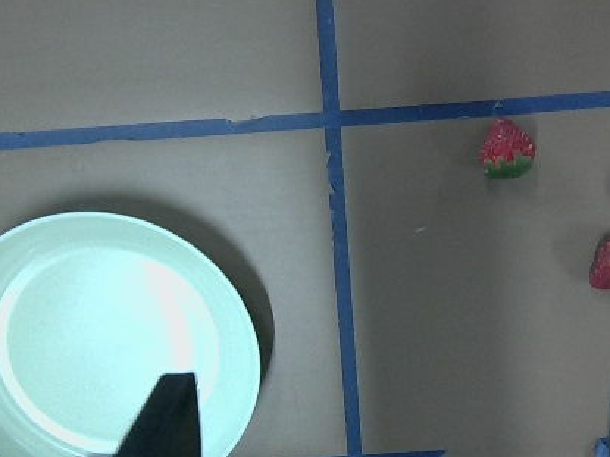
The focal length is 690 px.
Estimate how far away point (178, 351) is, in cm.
44.2
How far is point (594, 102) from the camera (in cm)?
41.1
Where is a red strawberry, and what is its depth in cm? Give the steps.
Location: (507, 152)
Opposite edges: (507, 119), (507, 177)
Size in pixels = 177 - 119 = 58 px
Physical size ~ 3.4 cm
Depth = focal length * physical size / size in pixels = 690 * 3.4 / 58 = 40.4 cm
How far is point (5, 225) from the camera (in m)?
0.425
